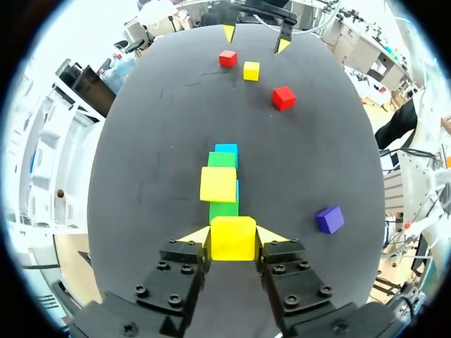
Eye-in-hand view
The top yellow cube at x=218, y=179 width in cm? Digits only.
3.1

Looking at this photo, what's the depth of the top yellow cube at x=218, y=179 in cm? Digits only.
13.1

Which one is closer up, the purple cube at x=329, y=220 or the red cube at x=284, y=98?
purple cube

